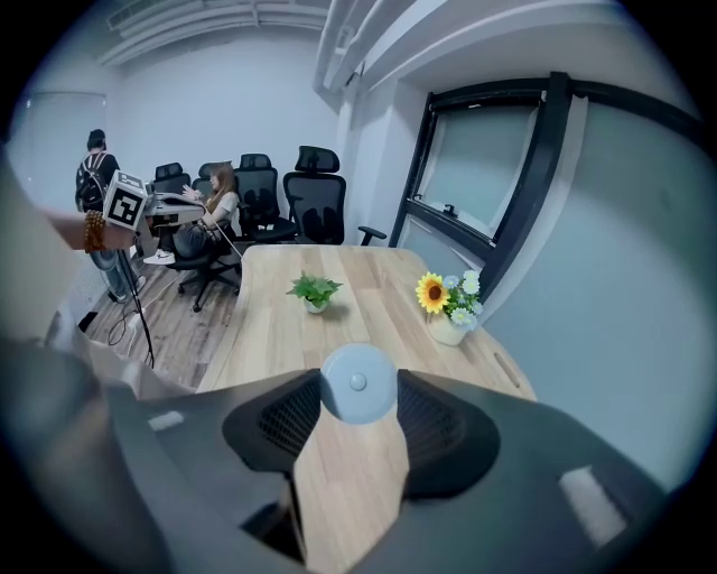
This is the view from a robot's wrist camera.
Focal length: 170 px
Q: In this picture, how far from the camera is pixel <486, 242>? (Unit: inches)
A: Looks like 27.0 in.
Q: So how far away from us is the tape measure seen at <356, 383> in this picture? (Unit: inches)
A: It's about 3.8 in away.
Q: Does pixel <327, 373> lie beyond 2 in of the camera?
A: yes
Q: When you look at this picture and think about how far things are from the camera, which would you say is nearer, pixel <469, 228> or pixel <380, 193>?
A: Going with pixel <469, 228>.
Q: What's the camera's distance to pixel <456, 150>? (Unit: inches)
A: It's about 31.8 in away.
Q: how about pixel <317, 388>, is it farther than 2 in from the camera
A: yes
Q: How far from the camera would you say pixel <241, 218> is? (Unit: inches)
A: 55.3 in or so.
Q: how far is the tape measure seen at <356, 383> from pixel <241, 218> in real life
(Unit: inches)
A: Somewhere around 74.6 in.
